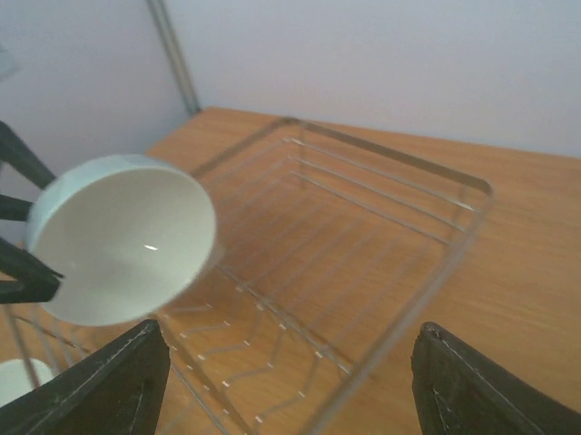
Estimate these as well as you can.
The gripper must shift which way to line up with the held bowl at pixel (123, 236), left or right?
Left for the held bowl at pixel (123, 236).
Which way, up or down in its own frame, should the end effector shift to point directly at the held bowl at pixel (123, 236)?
It's down in the gripper's frame.
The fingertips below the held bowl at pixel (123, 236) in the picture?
Yes.
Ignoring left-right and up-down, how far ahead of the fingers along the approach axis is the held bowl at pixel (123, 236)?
0.13 metres.
